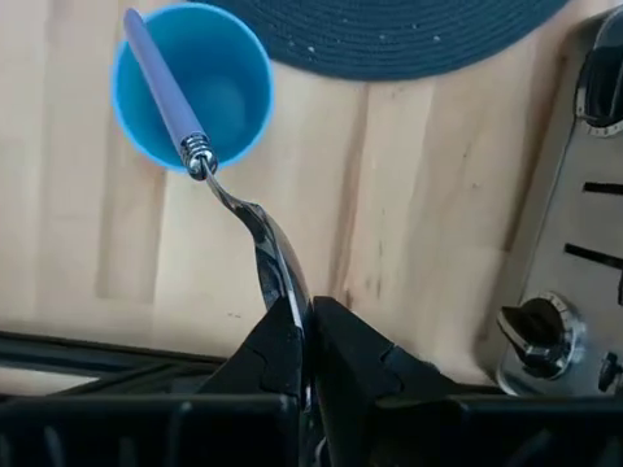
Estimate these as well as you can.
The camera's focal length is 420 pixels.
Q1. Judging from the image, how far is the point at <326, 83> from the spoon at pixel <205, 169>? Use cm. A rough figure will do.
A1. 21 cm

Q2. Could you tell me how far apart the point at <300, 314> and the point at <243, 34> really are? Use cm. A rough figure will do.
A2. 15 cm

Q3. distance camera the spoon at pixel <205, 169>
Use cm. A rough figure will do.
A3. 12 cm

